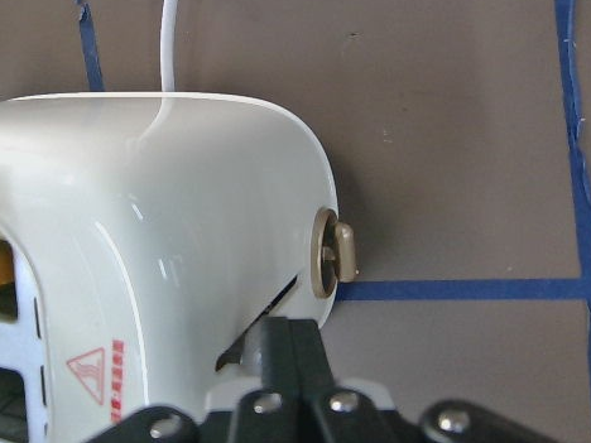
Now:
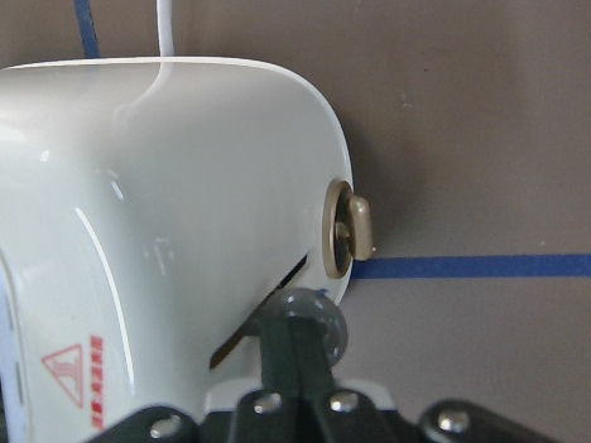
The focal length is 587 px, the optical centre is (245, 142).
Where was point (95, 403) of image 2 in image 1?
[114, 401]
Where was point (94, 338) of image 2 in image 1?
[116, 342]
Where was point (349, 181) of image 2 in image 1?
[334, 209]
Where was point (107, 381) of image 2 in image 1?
[127, 381]
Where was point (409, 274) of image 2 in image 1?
[389, 296]
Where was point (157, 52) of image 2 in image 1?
[158, 87]
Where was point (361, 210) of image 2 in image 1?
[346, 235]
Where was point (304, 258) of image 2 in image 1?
[295, 278]
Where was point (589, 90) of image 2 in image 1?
[548, 130]
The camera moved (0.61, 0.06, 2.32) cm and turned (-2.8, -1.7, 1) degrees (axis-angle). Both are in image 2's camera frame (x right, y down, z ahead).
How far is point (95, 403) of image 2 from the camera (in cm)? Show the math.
In image 1: (114, 401)
Lens distortion: small
Without the rotation = (114, 401) rotated by (2.8, 1.7, -1) degrees = (139, 368)
Shift in x = 139 - 95 = 44 px
Pixels from centre = 139 - 245 = -106 px
Depth = (focal length · move right - pixels from centre · move ahead) / shift = (587 · 0.61 - (-106) · 2.32) / 44 = (358.07 - (-245.92)) / 44 = 603.99 / 44 = 13.7 cm
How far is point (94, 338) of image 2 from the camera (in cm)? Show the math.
In image 1: (116, 342)
Lens distortion: small
Without the rotation = (116, 342) rotated by (2.8, 1.7, -1) degrees = (139, 311)
Shift in x = 139 - 94 = 45 px
Pixels from centre = 139 - 245 = -106 px
Depth = (focal length · move right - pixels from centre · move ahead) / shift = (587 · 0.61 - (-106) · 2.32) / 45 = (358.07 - (-245.92)) / 45 = 603.99 / 45 = 13.4 cm
